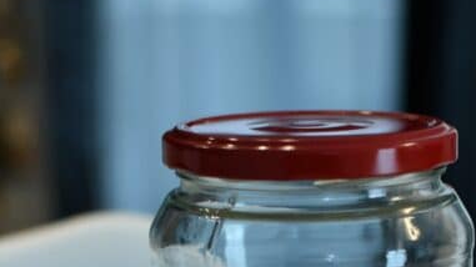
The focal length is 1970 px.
**Question:** Looking at this photo, what's the depth of the red metal lid near (310, 145)? Tell me briefly.
**Answer:** Around 54.1 cm.

**Question:** Looking at this photo, what's the depth of the surface at (168, 251)? Tell me briefly.
**Answer:** Around 59.0 cm.

**Question:** Looking at this photo, what's the depth of the surface at (307, 233)? Tell me briefly.
**Answer:** Around 56.6 cm.

**Question:** Looking at this photo, what's the depth of the surface at (262, 260)? Tell me briefly.
**Answer:** Around 57.4 cm.

**Question:** Looking at this photo, what's the depth of the surface at (229, 154)? Tell me briefly.
**Answer:** Around 54.4 cm.

**Question:** The surface at (262, 260) from the red metal lid near (310, 145), distance? Tell me briefly.
**Answer:** About 4.7 cm apart.

